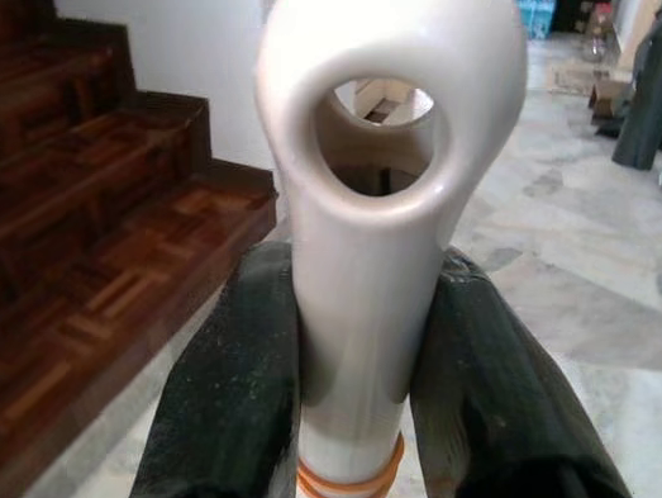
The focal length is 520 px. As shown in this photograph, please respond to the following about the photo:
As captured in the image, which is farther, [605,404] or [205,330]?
[605,404]

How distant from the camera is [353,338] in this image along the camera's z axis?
74mm

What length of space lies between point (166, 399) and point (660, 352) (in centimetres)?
124.8

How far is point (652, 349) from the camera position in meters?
1.094

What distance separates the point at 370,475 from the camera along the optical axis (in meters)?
0.102

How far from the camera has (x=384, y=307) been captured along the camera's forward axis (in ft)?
0.228

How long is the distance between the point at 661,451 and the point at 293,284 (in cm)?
106.4

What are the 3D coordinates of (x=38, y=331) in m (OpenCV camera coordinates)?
(-0.499, 0.140, 0.866)

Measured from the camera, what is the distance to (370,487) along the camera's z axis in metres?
0.104

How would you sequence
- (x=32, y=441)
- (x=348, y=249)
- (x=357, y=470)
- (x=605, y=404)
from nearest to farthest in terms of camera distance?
(x=348, y=249)
(x=357, y=470)
(x=32, y=441)
(x=605, y=404)

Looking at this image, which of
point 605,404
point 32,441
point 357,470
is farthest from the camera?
point 605,404

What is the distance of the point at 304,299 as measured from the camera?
7.3cm

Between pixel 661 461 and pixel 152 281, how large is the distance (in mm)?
944

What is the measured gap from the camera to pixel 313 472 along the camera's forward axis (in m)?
0.100

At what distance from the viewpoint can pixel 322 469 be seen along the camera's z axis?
0.326 ft

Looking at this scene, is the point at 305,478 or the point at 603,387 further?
the point at 603,387

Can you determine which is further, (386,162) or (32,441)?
(32,441)

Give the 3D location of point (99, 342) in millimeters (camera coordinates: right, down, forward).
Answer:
(-389, 157, 857)

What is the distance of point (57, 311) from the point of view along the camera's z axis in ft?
2.958

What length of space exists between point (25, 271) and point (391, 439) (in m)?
0.981

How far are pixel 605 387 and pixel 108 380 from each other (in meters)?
0.910

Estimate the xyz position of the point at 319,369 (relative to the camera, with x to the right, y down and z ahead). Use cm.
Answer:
(-0.2, 1.8, 8.0)

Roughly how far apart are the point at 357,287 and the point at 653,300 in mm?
1372
